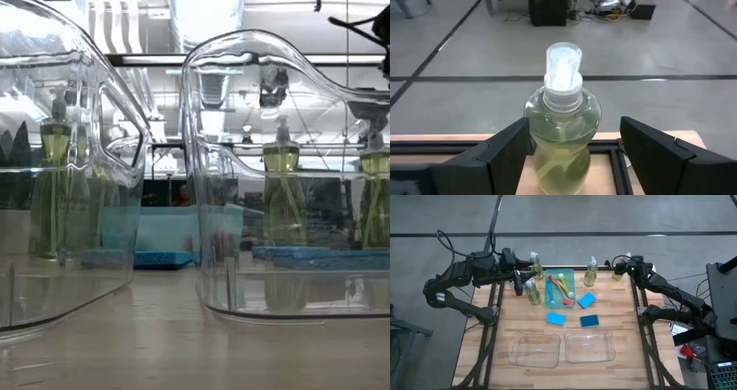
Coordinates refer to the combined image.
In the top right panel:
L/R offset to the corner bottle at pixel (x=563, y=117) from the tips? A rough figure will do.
0.01 m to the left.
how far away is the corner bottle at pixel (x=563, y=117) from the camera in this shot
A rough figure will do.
0.12 m.
